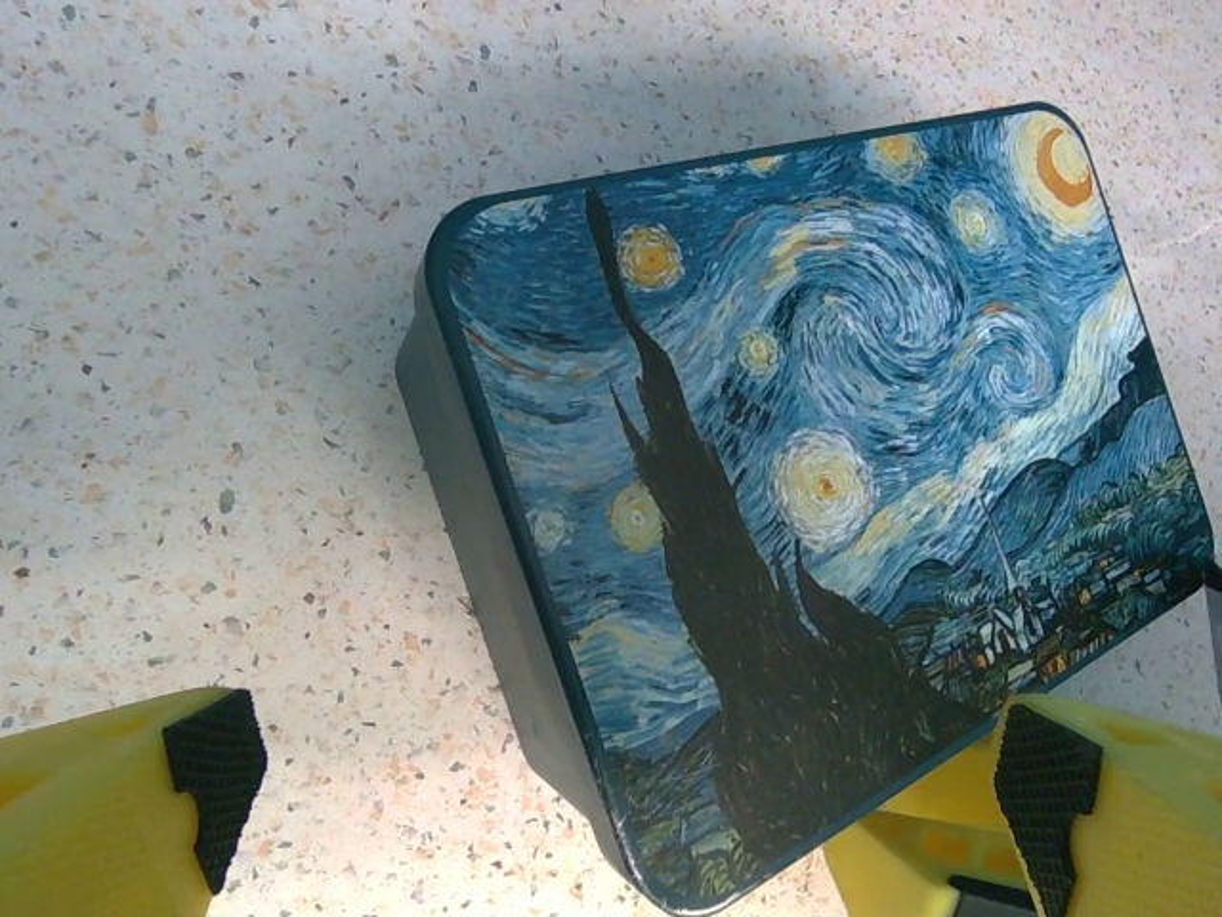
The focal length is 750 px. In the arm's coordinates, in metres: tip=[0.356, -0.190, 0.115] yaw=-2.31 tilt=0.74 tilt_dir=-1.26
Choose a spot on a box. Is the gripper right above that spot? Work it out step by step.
Box: at (821, 440)
Spot straight below the gripper: (539, 692)
Error right in the image ≈ 0.054 m
Error up in the image ≈ 0.046 m
Image right, in the arm's axes = (cos(yaw), sin(yaw)) = (cos(-2.31), sin(-2.31)) = (-0.674, -0.739)
Image up, in the arm's axes = (-sin(yaw), cos(yaw)) = (0.739, -0.674)
Move = error right * image right + error up * image up = 0.054 * (-0.674, -0.739) + 0.046 * (0.739, -0.674) = (-0.002, -0.071) m
Target = tip + move = (0.356, -0.190) + (-0.002, -0.071) = (0.354, -0.261) m
Distance to move = sqrt((-0.002)^2 + (-0.071)^2) = 0.071 m
Lined up (within 0.02 m)? 0.071 >= 0.02, so no
